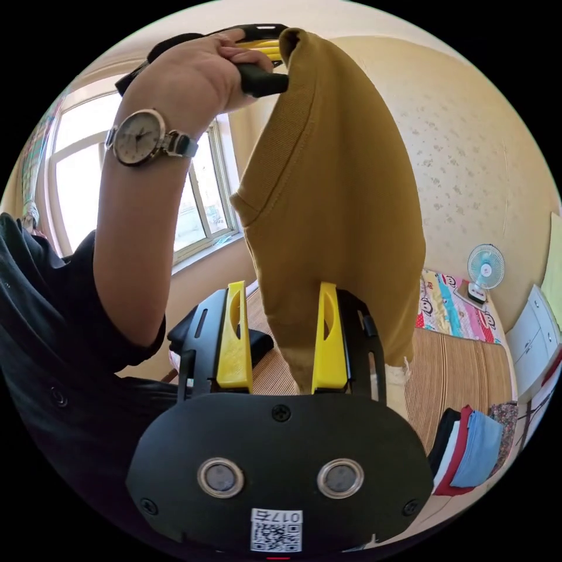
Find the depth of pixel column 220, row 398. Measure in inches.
Looks like 1.9 in.
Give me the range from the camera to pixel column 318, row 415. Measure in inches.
Maybe 1.7 in.
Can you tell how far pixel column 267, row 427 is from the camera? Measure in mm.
That's 40 mm.
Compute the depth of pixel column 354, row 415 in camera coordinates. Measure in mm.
Around 41 mm.
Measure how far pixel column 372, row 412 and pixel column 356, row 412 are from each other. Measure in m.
Around 0.006 m, point to point.
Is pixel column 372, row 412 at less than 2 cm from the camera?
No
